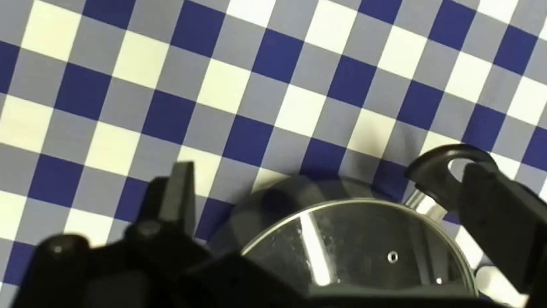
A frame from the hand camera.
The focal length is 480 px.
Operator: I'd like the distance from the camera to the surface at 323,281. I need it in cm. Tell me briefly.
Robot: 40.5 centimeters.
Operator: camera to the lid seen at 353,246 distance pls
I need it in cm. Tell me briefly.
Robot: That's 40.5 centimeters.
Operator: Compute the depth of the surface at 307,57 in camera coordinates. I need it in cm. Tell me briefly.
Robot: The depth is 46.6 centimeters.
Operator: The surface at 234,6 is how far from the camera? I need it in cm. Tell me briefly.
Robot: Close to 43.9 centimeters.
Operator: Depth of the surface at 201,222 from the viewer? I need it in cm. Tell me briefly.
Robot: About 48.3 centimeters.
